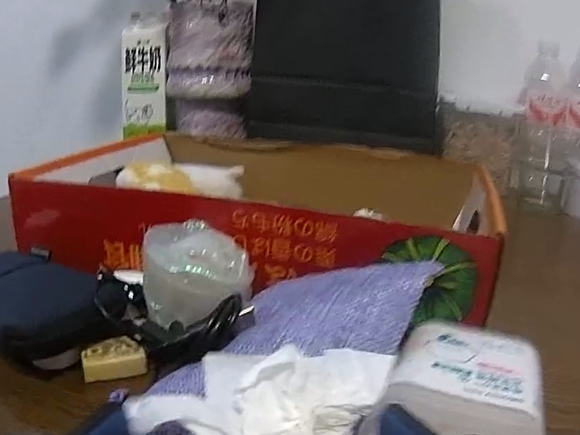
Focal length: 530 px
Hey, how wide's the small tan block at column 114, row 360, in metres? 0.022 metres
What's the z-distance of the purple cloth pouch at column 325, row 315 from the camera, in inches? 8.2 inches
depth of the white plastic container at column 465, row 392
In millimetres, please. 177 millimetres
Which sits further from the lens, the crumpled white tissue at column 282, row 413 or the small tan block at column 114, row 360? the small tan block
